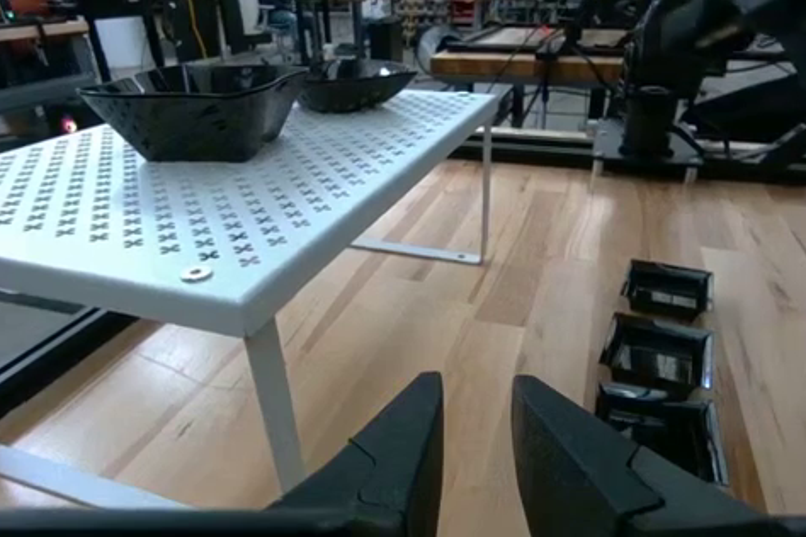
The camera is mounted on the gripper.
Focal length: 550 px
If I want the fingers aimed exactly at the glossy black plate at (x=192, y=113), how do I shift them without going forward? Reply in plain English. To line the gripper up with the glossy black plate at (x=192, y=113), it should move 128 millimetres left and 54 millimetres up.
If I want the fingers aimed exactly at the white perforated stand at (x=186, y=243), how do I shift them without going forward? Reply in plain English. To line the gripper up with the white perforated stand at (x=186, y=243), it should move 98 millimetres left and 11 millimetres up.
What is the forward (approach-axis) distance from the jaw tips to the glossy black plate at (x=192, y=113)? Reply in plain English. Ignoring sideways offset, the glossy black plate at (x=192, y=113) is ahead of the fingertips along the tool axis by 182 millimetres.
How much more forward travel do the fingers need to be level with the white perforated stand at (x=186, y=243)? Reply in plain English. The forward offset of the white perforated stand at (x=186, y=243) from the gripper's fingertips along the tool axis is 90 millimetres.
